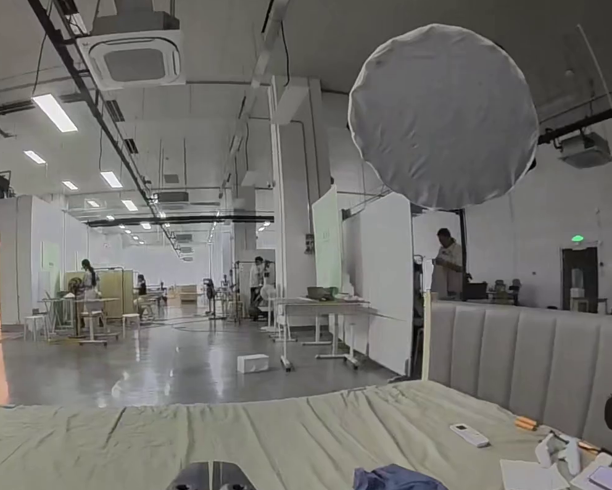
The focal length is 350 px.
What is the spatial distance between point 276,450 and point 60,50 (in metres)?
4.272

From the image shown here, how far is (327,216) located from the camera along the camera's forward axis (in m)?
4.871

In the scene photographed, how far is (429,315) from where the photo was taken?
151.4 cm

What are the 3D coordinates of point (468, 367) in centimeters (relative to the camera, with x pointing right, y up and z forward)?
(65.3, -43.1, 124.4)

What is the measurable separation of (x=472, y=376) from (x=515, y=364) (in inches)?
8.66

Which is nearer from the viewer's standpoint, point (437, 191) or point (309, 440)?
point (309, 440)

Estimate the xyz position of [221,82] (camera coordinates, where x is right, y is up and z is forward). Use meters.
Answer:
(-1.515, 3.383, 6.683)

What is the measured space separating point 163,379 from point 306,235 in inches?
158.76

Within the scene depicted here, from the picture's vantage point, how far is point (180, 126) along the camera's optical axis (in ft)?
25.519

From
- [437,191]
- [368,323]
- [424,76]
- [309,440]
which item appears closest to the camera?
[309,440]

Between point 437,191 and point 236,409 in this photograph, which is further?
point 437,191

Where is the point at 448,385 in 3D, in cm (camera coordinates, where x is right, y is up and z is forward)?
(61.9, -54.0, 133.5)

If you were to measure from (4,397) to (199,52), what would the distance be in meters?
6.190

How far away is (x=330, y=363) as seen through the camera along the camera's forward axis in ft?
12.879

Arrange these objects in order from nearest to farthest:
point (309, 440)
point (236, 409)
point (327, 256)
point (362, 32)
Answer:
point (309, 440)
point (236, 409)
point (327, 256)
point (362, 32)

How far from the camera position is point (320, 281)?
4.950m

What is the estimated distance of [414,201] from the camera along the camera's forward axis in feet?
5.562

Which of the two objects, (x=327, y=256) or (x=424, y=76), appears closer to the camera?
(x=424, y=76)

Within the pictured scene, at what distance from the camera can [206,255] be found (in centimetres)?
815.4

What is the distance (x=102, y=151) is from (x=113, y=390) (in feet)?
19.928

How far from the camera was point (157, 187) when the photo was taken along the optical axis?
327.64 inches

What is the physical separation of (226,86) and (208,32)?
1615mm

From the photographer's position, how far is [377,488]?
1.955 feet
